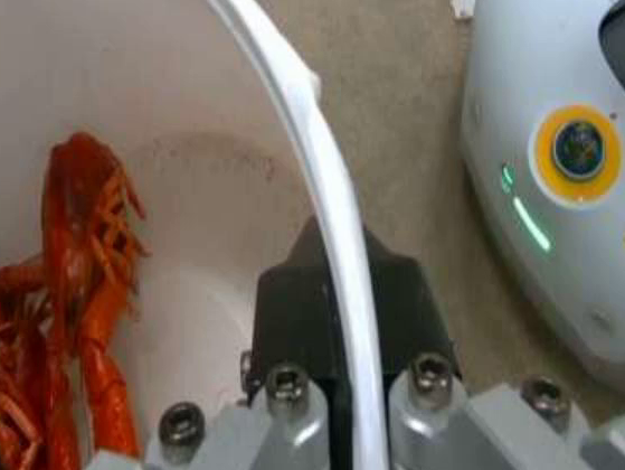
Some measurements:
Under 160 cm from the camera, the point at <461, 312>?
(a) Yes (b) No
a
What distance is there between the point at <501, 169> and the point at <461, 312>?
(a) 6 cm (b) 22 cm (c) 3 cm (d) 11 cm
b
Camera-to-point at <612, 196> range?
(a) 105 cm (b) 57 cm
b
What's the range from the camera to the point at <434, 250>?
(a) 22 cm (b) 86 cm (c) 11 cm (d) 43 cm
b
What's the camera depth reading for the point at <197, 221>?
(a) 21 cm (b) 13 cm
a
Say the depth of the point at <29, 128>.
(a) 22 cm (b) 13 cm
a
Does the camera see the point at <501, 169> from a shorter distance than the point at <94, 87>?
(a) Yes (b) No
b
